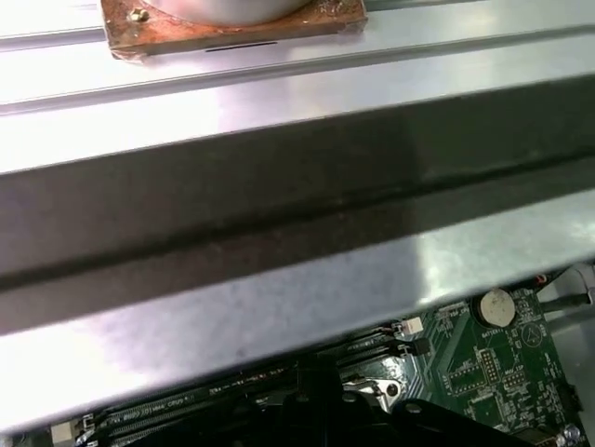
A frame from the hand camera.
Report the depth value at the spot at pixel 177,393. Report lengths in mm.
160

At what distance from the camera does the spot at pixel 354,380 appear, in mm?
170

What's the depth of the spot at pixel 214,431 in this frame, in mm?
96

